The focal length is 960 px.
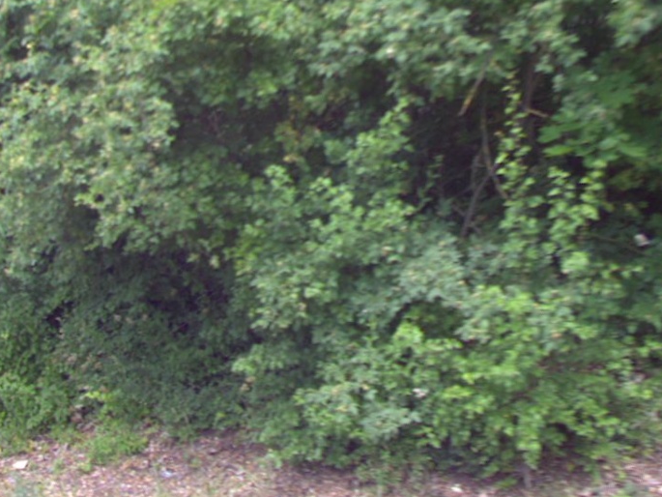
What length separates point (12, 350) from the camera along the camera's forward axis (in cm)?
598

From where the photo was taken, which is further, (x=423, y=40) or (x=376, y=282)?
(x=376, y=282)

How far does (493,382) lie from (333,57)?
170 centimetres

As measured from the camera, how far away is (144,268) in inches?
242

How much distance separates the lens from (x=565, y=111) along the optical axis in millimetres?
5250

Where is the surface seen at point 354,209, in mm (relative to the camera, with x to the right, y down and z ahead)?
(98, -185, 4847)

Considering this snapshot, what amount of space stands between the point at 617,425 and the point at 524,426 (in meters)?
0.40

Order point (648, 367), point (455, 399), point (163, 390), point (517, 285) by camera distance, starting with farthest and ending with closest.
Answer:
point (163, 390), point (648, 367), point (455, 399), point (517, 285)

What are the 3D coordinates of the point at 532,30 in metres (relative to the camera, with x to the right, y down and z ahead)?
(0.81, -0.88, 4.32)

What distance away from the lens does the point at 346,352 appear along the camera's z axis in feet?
15.4

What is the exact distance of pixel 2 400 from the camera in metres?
5.98

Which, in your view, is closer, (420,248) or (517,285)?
(517,285)

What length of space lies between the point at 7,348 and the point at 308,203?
103 inches

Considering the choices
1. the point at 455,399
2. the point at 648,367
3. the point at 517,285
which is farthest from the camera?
the point at 648,367

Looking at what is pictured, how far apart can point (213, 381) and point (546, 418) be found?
2044 millimetres

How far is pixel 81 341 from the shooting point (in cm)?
595

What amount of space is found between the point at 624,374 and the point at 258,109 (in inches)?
81.1

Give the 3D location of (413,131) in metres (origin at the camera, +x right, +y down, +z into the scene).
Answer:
(0.35, -0.51, 4.57)

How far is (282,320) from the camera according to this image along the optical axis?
4.83 m

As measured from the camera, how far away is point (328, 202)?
15.5 feet

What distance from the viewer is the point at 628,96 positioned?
178 inches

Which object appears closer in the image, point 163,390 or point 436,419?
point 436,419

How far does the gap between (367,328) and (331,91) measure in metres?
1.12
